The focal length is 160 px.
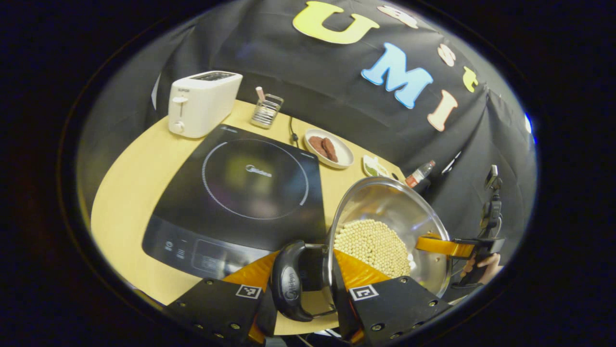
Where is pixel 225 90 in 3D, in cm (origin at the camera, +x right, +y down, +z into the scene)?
(-22.8, -27.4, 31.7)

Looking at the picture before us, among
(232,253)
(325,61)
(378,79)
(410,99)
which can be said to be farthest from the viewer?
(410,99)

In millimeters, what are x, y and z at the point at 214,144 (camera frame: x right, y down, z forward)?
(-206, -83, 288)

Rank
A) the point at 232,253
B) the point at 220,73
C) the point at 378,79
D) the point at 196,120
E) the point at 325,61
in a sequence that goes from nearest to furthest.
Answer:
1. the point at 232,253
2. the point at 196,120
3. the point at 220,73
4. the point at 325,61
5. the point at 378,79

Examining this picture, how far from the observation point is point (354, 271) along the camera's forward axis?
89 millimetres

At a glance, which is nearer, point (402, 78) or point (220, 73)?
point (220, 73)

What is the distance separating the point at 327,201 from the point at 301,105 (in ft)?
1.674

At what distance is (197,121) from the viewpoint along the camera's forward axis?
0.916 feet

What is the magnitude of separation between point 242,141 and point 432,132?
1069 mm

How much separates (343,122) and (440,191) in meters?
0.911

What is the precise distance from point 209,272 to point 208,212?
0.102 m

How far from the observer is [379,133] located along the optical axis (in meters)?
0.759

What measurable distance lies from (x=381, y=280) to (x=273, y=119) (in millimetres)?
550

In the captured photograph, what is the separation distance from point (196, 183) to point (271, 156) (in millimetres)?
180

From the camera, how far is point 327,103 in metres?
0.630

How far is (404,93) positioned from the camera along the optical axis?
1.820 ft

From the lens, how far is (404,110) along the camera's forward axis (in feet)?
2.082

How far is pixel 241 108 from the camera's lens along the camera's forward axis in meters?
0.541

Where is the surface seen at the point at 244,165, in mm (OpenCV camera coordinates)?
(-128, -28, 288)

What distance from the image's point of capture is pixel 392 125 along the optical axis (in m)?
0.713

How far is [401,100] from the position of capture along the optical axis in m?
0.593

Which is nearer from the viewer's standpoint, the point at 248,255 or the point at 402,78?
the point at 248,255

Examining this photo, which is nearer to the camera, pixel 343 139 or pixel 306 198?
pixel 306 198
